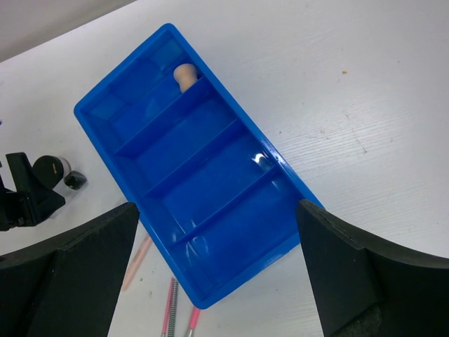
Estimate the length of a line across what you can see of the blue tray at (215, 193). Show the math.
True size ≈ 34.4 cm
Edges: (108, 74), (267, 265)
Apparent size = √((267 − 108)² + (265 − 74)²) = 249 px
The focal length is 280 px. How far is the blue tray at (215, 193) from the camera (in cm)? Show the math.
Depth = focal length × true size ÷ apparent size = 280 × 34.4 ÷ 249 = 38.7 cm
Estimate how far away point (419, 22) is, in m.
0.388
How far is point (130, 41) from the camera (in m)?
0.497
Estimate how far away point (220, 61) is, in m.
0.452
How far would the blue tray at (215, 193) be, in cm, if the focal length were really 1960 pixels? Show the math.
Depth = focal length × true size ÷ apparent size = 1960 × 34.4 ÷ 249 = 270.8 cm
